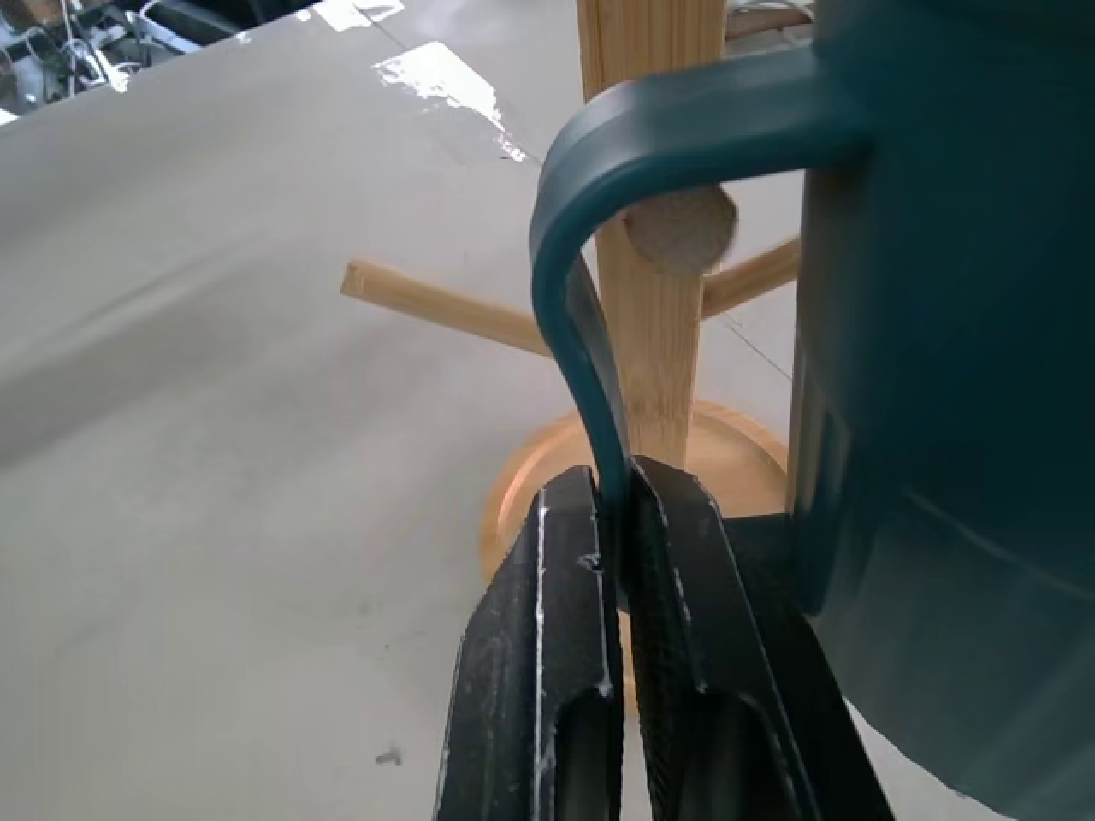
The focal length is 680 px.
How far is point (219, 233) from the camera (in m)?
0.387
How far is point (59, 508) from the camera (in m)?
0.284
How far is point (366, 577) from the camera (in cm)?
25.0
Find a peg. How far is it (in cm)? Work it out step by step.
Position in the image: (680, 228)
Opposite edges: (632, 244), (736, 222)
Apparent size = sqrt((736 - 632)**2 + (244 - 222)**2) = 106 px
Physical size ~ 1.3 cm
Depth = focal length * physical size / apparent size = 680 * 1.3 / 106 = 8.3 cm
